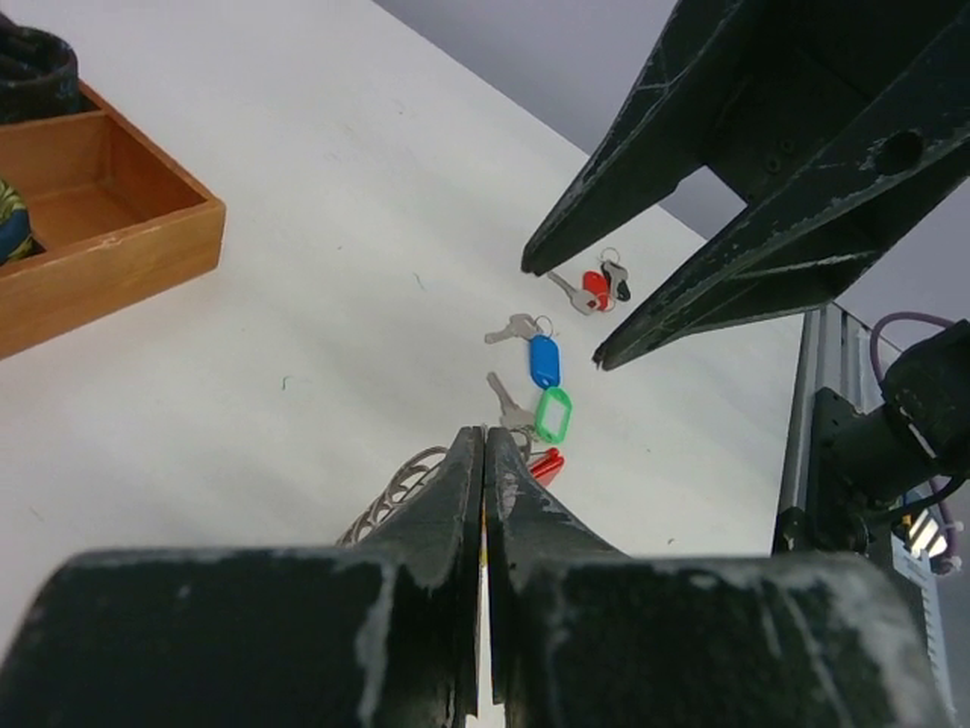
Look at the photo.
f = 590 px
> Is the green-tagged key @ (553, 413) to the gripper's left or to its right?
I'd say right.
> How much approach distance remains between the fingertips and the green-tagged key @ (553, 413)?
Looks like 0.14 m.
